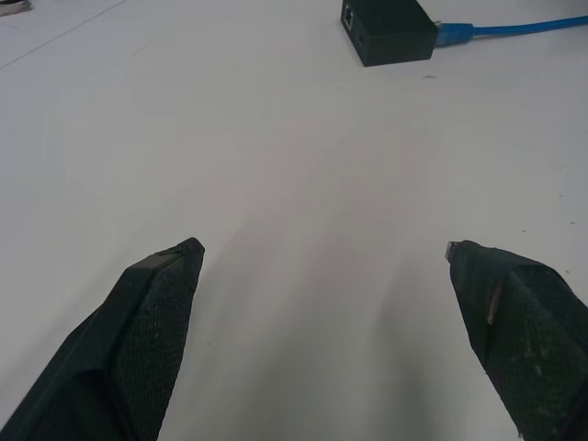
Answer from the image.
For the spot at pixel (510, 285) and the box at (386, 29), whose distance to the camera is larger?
The box at (386, 29)
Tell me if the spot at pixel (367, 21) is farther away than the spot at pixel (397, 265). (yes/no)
Yes
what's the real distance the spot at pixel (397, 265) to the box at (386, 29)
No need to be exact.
Roughly 6 inches
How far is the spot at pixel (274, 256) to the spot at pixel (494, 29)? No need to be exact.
Roughly 8 inches
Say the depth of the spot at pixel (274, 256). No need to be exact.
Roughly 6 inches
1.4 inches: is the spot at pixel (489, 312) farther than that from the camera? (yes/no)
Yes
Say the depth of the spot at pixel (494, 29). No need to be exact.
Roughly 9 inches
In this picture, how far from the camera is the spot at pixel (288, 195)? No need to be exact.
Roughly 6 inches
